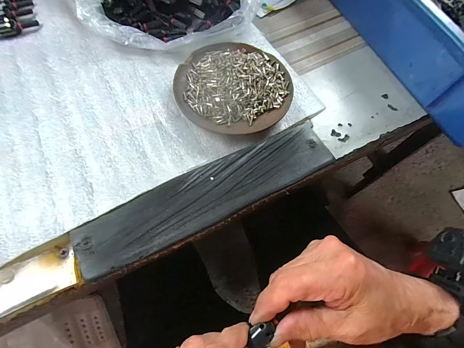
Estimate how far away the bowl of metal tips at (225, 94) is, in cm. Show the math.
Opposite edges: (172, 87), (293, 87)
Actual size: about 11.9 cm
Size in the image = 293 - 172 = 121 px
Focal length: about 260 px
Depth = focal length * actual size / size in the image = 260 * 11.9 / 121 = 25.6 cm
